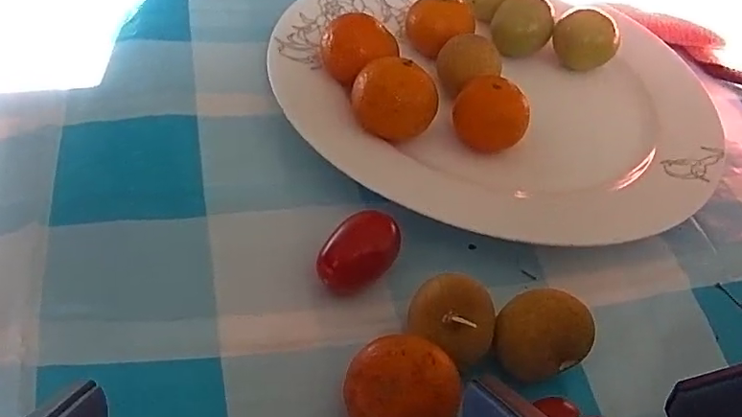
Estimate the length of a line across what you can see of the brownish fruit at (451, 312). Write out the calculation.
Real size ≈ 2.6 cm
Edges: (418, 289), (491, 341)
Size in the image = √((491 − 418)² + (341 − 289)²) = 90 px
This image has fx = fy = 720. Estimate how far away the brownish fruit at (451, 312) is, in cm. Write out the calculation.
Distance = focal length × real size ÷ size in the image = 720 × 2.6 ÷ 90 = 20.8 cm
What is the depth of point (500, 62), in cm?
28.6
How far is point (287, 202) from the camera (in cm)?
25.4
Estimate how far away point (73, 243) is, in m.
0.235
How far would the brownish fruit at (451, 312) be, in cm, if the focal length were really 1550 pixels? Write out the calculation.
Distance = focal length × real size ÷ size in the image = 1550 × 2.6 ÷ 90 = 44.8 cm
